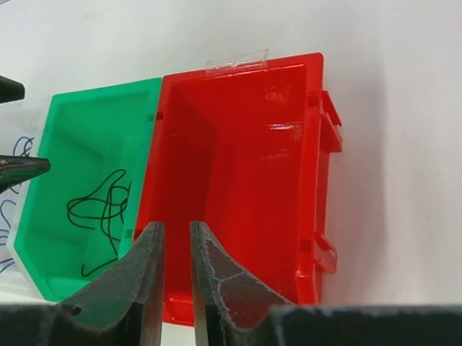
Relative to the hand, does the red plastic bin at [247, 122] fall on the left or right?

Right for the red plastic bin at [247, 122].

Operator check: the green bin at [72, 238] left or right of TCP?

I'm going with left.

